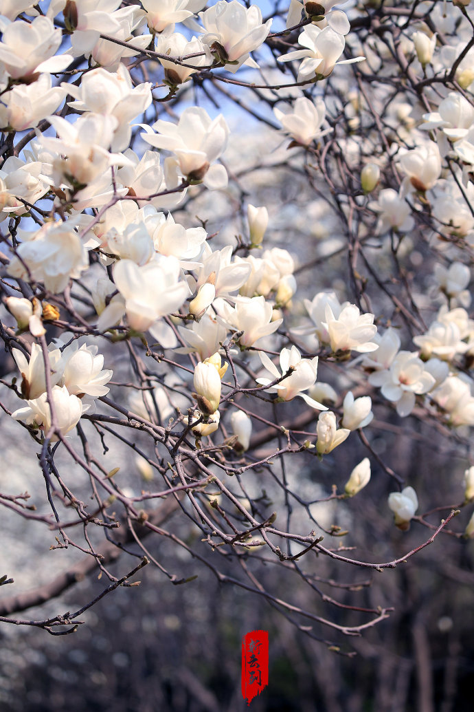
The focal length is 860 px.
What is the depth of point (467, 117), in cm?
139.6
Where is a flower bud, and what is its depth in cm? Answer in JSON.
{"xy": [207, 386], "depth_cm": 104.9}
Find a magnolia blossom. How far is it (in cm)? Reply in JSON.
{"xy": [194, 145], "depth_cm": 100.7}
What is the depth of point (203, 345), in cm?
111.5
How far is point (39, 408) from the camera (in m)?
1.031
